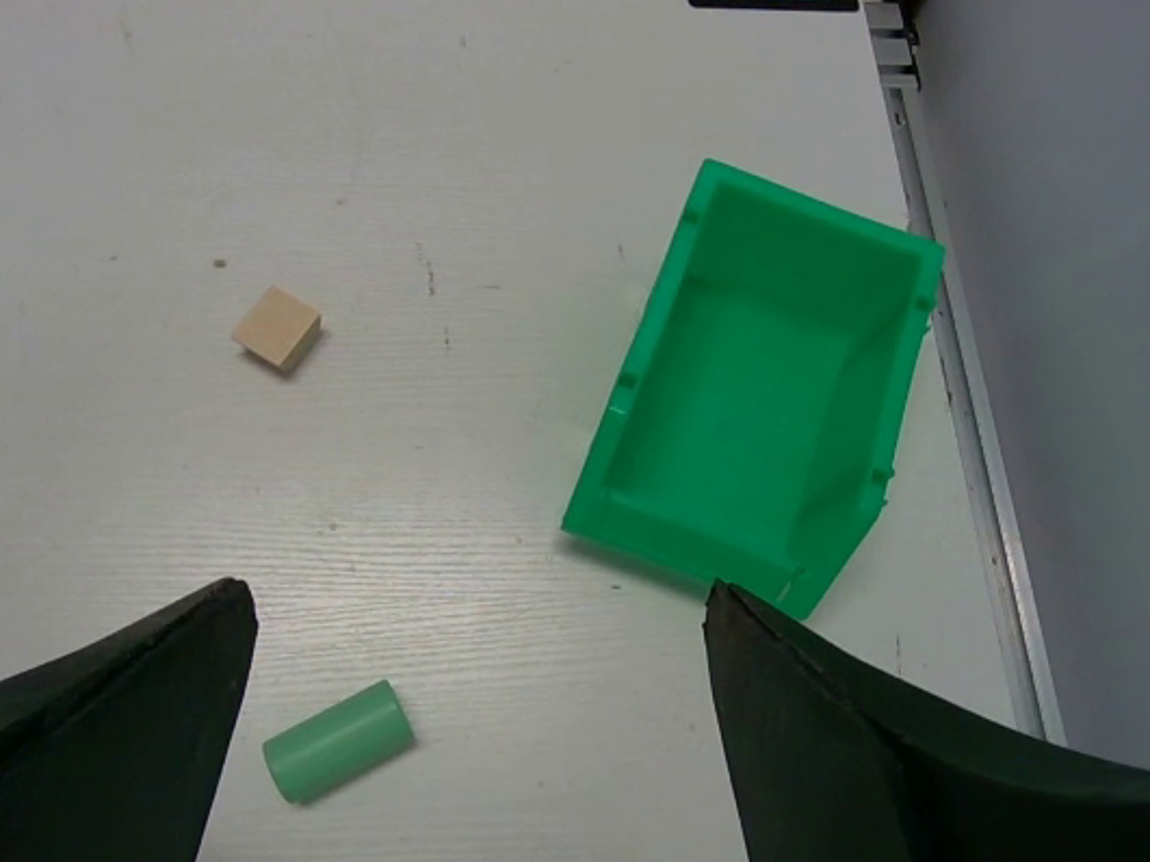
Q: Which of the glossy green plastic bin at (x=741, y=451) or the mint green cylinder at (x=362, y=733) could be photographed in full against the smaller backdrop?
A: The mint green cylinder
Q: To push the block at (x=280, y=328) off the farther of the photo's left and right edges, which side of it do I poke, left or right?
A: Left
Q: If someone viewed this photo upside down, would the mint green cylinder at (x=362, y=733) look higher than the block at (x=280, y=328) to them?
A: Yes
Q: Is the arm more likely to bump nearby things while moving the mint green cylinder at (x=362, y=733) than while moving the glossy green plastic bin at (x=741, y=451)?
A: No
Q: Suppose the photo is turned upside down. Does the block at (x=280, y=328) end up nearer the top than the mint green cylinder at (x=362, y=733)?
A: No
